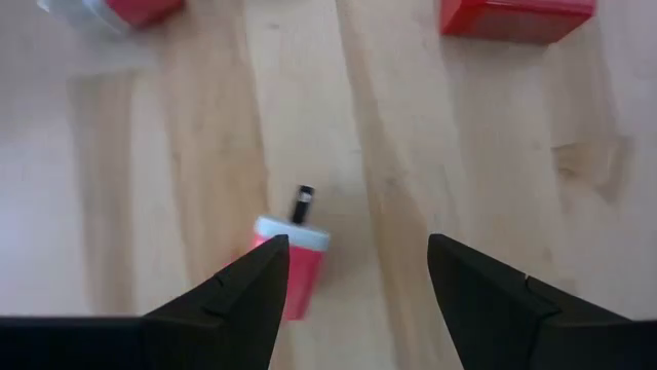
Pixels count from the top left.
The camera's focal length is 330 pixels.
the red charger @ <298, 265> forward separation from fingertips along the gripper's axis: 8 mm
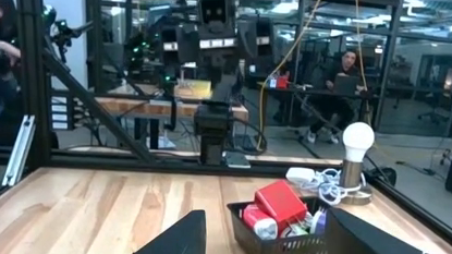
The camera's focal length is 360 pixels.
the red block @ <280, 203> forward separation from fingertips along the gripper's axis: 314 mm
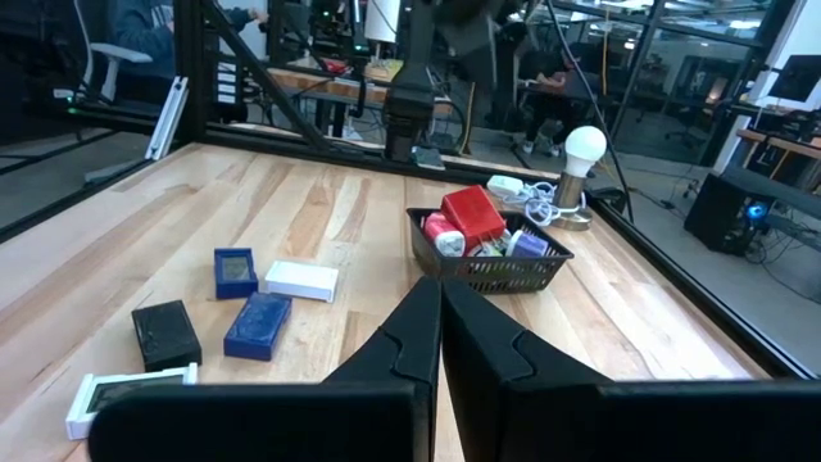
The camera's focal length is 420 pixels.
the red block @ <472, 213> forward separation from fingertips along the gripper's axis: 308 mm
